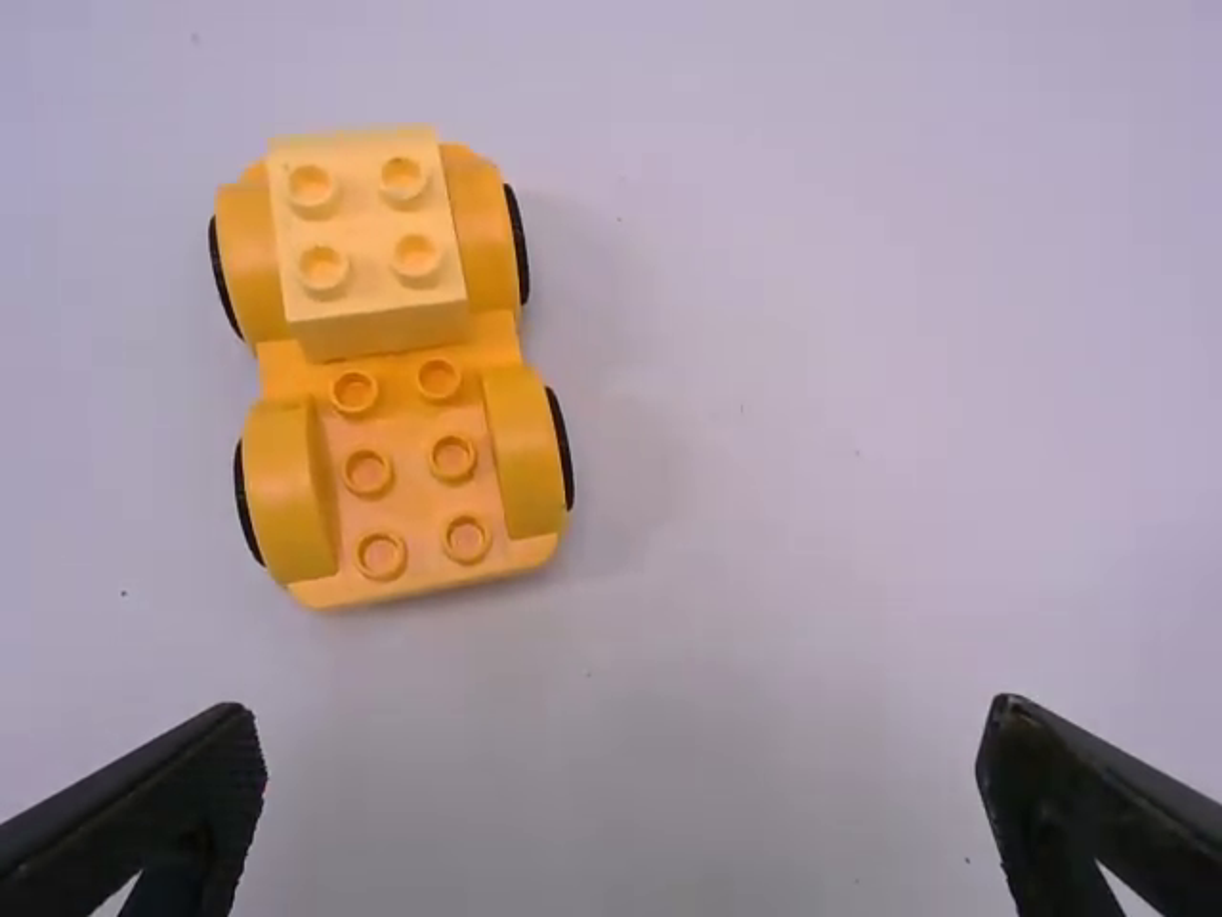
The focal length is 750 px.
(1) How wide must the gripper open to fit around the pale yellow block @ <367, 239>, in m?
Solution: 0.032 meters
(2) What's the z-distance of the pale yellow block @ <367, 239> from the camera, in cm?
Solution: 13.7 centimeters
